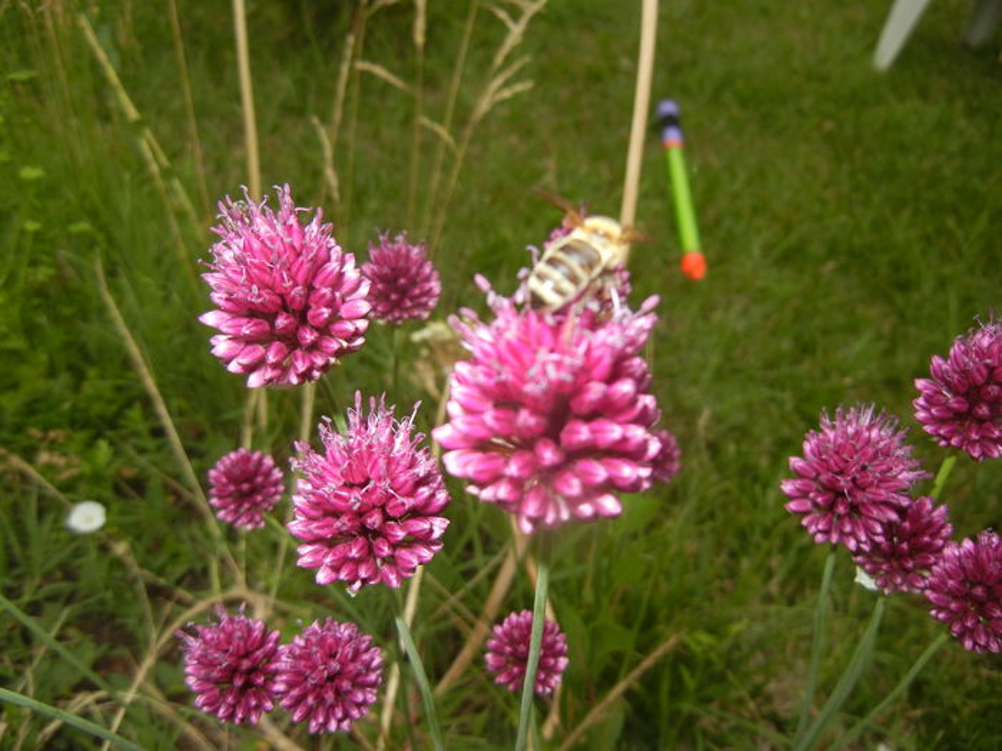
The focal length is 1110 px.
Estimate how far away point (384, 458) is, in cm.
14.7
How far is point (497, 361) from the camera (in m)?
0.133
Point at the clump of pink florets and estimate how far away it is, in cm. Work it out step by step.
Pixel: (553, 412)
Endpoints: (524, 529), (581, 312)
Size in pixels = sqrt((581 - 524)^2 + (529 - 312)^2) = 224 px
Real size: about 2.7 cm
Depth = focal length * real size / size in pixels = 1110 * 2.7 / 224 = 13.4 cm
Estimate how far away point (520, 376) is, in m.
0.133
